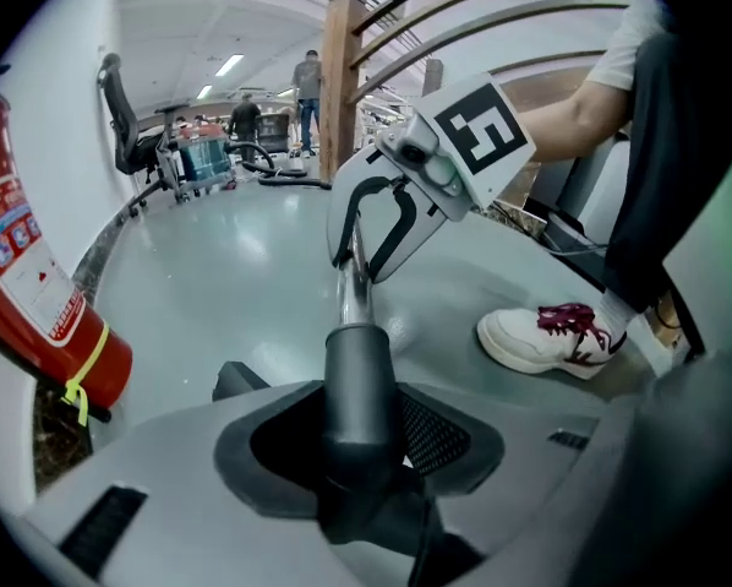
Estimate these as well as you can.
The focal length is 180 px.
<question>Work out how far the dark grey plastic nozzle near (360, 389) is from the camera's viewpoint. No need to be exact.</question>
<answer>8 cm.</answer>
<question>So how far is the spot at pixel (267, 253) from the dark grey plastic nozzle near (360, 389)? No need to be exact.</question>
<answer>41 cm.</answer>
<question>From the camera's point of view, is the spot at pixel (267, 253) or the spot at pixel (454, 167) farther away?</question>
<answer>The spot at pixel (267, 253).</answer>
<question>If you measured from the camera, would the spot at pixel (298, 237) or the spot at pixel (362, 302) be closer?</question>
<answer>The spot at pixel (362, 302).</answer>
<question>Can you tell how far the spot at pixel (496, 155) is from the camera? No need to be exact.</question>
<answer>10 cm.</answer>
<question>What depth would a depth sensor at the camera report for the spot at pixel (375, 375)? No need to be exact.</question>
<answer>9 cm.</answer>
